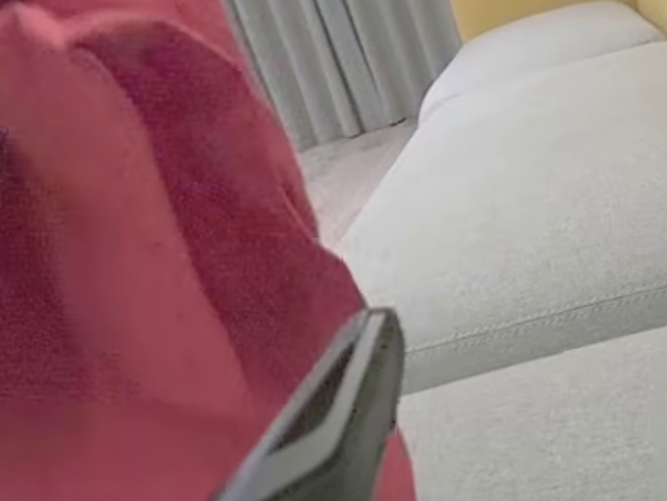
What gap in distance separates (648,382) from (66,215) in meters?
0.317

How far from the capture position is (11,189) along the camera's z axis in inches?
5.91

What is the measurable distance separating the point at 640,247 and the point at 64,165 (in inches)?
21.72

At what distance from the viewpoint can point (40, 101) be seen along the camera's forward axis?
0.452ft

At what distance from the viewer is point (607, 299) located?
0.604 m

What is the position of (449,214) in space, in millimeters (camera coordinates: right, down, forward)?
(109, -35, 818)

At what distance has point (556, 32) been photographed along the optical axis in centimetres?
208.6

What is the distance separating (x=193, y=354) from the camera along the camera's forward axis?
0.149 m

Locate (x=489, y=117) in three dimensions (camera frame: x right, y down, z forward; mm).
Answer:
(220, -192, 1216)

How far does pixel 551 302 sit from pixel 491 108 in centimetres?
73.8

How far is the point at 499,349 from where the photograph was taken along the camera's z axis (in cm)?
62.9

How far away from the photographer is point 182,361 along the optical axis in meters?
0.149

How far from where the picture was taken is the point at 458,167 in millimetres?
984

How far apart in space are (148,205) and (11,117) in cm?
2.2

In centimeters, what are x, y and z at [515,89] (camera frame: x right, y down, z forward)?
(29.7, -26.9, 140.1)

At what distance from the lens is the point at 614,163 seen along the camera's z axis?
786mm
